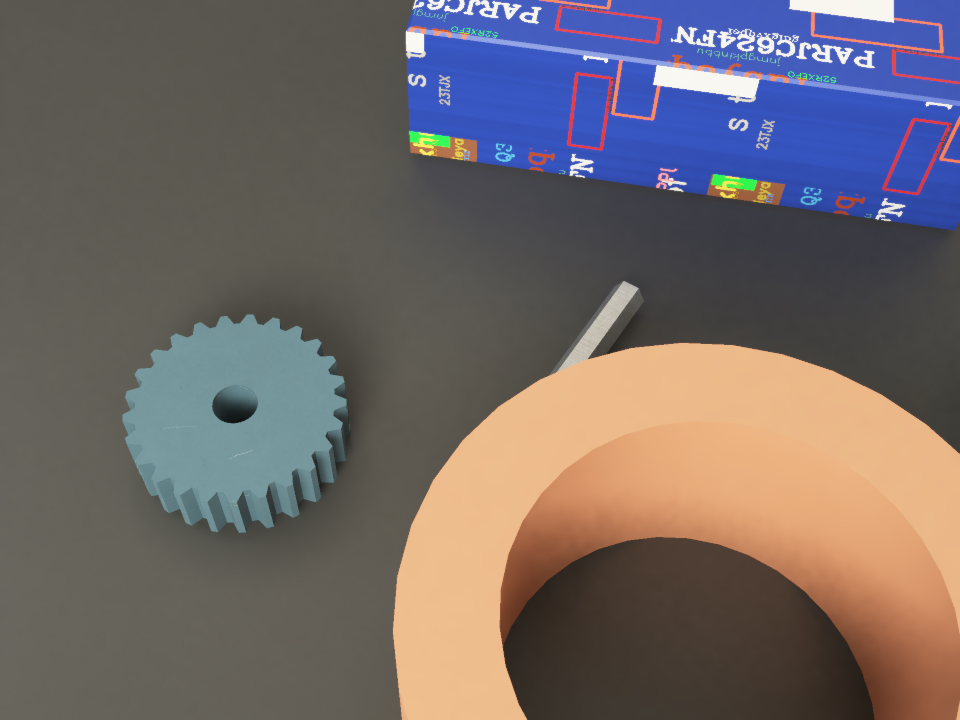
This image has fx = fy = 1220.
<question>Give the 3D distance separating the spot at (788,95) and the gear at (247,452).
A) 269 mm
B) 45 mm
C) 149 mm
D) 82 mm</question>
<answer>C) 149 mm</answer>
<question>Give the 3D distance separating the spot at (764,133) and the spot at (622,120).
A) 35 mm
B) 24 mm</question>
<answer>A) 35 mm</answer>
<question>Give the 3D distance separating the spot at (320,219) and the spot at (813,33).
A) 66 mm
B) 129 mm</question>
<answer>B) 129 mm</answer>
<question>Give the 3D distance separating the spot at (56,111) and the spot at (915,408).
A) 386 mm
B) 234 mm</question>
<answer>B) 234 mm</answer>
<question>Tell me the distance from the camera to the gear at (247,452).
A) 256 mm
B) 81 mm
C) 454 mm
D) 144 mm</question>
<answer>A) 256 mm</answer>
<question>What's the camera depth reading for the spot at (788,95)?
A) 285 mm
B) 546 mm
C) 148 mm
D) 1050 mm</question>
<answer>A) 285 mm</answer>
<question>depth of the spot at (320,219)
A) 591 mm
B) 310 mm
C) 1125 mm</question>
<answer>B) 310 mm</answer>
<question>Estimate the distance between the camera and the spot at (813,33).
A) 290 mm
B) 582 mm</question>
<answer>A) 290 mm</answer>
